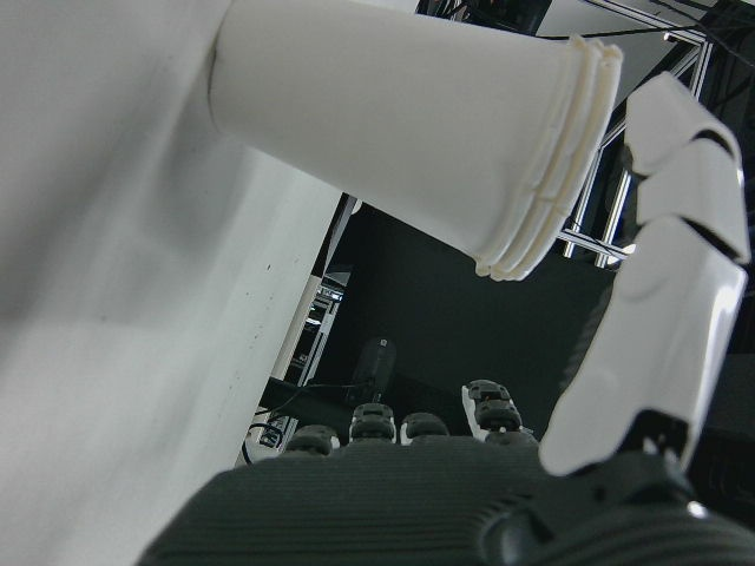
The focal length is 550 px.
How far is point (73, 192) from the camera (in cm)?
12.9
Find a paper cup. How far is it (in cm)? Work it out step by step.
Location: (401, 131)
Edges: (211, 104), (589, 167)
Apparent size = √((589 - 211)² + (167 - 104)²) = 383 px
Physical size ≈ 12.1 cm
Distance = focal length × physical size / apparent size = 550 × 12.1 / 383 = 17.4 cm
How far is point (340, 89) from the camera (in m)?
0.162
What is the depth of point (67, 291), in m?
0.141
